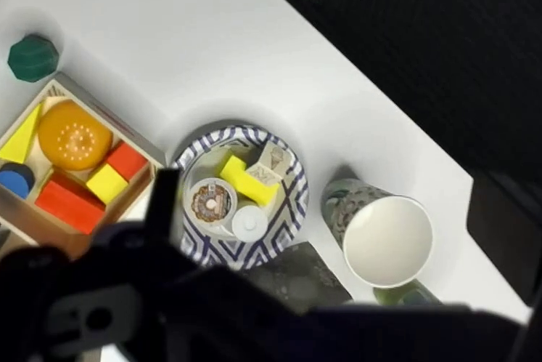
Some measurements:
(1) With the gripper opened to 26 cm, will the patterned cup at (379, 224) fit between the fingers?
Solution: yep
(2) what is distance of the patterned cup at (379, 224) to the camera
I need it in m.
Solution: 0.529
